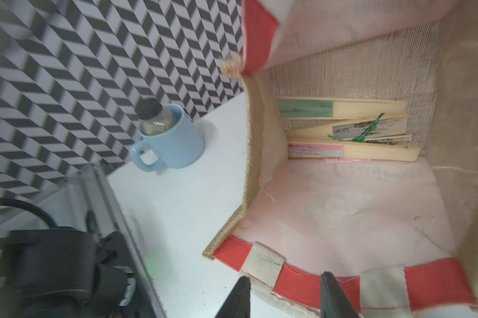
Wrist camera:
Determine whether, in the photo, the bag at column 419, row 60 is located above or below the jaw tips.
The bag at column 419, row 60 appears above the jaw tips in the photo.

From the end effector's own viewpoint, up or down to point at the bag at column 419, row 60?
In the picture, up.

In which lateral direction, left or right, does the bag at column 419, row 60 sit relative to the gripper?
That's right.

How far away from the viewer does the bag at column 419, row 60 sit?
That's 22.1 cm.

